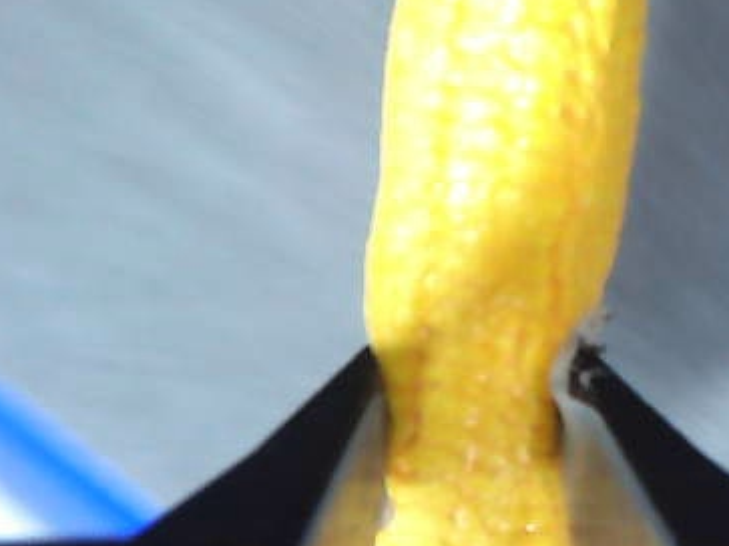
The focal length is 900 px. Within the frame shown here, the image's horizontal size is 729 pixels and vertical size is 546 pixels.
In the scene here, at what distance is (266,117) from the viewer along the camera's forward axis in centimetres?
22.7

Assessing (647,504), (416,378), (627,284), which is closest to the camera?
(647,504)

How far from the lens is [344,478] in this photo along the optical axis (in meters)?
0.10

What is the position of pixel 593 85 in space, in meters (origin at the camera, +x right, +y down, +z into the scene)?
(0.027, -0.022, 0.103)

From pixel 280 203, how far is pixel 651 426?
0.473ft

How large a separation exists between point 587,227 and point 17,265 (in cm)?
19.4

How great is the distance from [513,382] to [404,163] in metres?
0.03

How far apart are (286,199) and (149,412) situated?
7.3 cm

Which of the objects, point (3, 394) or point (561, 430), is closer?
point (561, 430)

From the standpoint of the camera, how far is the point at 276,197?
0.759ft

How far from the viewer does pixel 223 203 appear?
9.31 inches

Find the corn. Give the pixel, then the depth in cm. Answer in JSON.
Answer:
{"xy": [503, 119], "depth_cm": 10.4}

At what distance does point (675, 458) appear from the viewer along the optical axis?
3.73 inches

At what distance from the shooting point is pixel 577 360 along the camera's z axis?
118mm

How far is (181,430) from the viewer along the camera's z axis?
256 millimetres

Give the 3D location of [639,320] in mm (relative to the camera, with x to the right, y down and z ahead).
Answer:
(65, 11, 209)

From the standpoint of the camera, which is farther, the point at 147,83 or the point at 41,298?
the point at 41,298

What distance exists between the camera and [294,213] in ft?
0.76
